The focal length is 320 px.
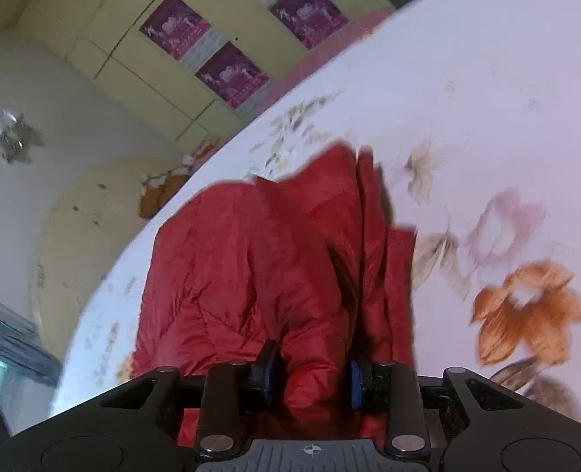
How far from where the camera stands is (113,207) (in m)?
1.80

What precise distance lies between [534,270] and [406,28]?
0.48 meters

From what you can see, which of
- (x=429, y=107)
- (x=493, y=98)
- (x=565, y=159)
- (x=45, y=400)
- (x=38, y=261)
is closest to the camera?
(x=565, y=159)

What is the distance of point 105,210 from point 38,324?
2.672 ft

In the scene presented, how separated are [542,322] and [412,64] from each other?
0.34 metres

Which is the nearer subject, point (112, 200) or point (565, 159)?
point (565, 159)

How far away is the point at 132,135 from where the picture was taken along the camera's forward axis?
2276 millimetres

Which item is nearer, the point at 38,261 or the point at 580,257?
the point at 580,257

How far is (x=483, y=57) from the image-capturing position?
26.1cm

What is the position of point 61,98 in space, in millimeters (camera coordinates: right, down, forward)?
(-1699, -1072, 1840)

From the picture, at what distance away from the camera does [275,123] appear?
22.06 inches

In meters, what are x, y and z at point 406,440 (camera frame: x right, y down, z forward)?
(0.023, 0.041, 0.054)

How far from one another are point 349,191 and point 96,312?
91.1 centimetres

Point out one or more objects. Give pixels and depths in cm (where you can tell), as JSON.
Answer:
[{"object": "jacket", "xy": [243, 265]}, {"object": "round headboard", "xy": [90, 230], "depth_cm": 159.9}]

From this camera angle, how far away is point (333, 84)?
0.48m

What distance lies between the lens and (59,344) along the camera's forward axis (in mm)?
1155

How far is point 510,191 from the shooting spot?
0.17 meters

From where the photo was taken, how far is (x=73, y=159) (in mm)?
1759
